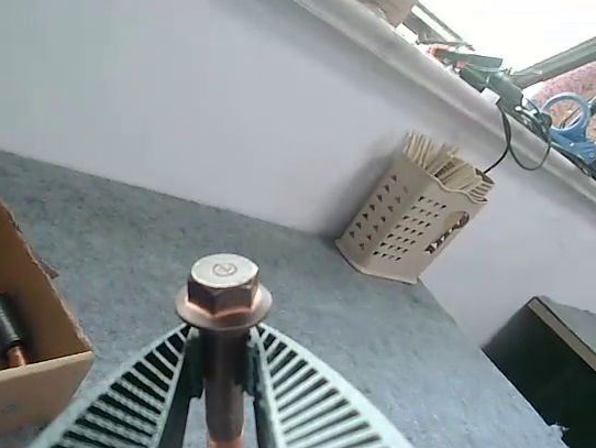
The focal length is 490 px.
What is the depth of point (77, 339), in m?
0.268
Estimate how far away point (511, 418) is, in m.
0.581
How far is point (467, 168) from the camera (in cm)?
71.9
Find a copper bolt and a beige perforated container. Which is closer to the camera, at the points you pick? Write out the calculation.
Copper bolt: pixel (223, 301), depth ≈ 11.1 cm
Beige perforated container: pixel (411, 217), depth ≈ 67.0 cm
Comparison: 11.1 < 67.0
Closer to the camera: copper bolt
